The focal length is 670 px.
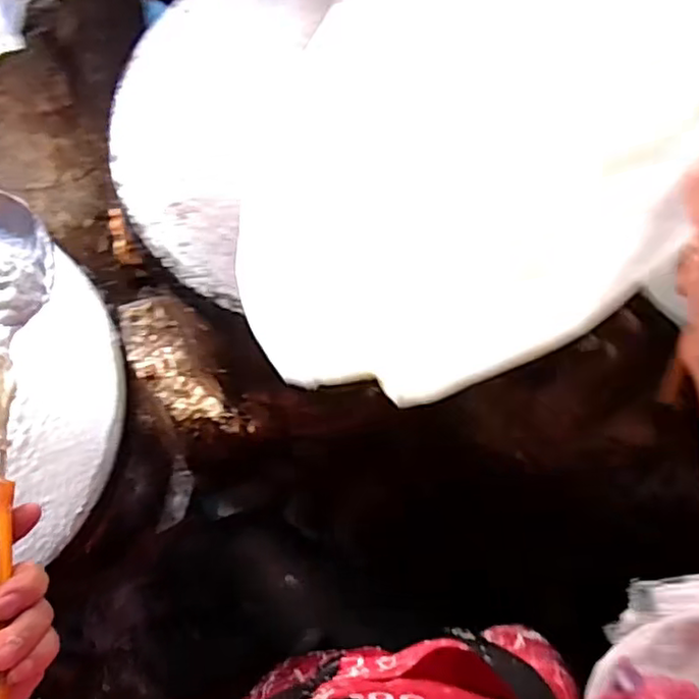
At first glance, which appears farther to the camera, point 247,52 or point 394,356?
point 247,52

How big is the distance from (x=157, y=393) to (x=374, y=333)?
54.2 centimetres

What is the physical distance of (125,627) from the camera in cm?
81.1

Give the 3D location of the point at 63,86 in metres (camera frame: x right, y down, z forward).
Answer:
(-0.330, -0.285, 0.791)

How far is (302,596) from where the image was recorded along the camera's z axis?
1.31m

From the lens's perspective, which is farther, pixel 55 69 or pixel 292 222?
pixel 55 69

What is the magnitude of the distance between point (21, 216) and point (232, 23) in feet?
0.99

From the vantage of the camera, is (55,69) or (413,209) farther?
(55,69)

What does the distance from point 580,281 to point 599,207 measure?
0.152ft

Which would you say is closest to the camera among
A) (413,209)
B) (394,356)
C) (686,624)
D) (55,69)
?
(686,624)

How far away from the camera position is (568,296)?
0.43m

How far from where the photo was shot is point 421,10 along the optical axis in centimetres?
58.4

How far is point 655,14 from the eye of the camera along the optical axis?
46.7 cm

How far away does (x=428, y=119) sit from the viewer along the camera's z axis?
1.832 ft

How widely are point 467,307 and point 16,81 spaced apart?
1.959ft

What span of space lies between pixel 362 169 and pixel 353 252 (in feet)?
0.22

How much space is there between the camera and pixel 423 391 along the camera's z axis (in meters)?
0.46

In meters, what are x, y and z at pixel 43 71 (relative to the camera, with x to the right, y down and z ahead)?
(-0.341, -0.291, 0.764)

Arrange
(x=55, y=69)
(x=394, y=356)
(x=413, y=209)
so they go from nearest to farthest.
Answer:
(x=394, y=356) → (x=413, y=209) → (x=55, y=69)

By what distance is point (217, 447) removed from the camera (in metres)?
1.28

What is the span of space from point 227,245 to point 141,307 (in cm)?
44.0

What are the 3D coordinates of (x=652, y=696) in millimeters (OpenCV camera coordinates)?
(161, 191, 362)

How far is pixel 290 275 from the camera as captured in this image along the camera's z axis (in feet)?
1.86
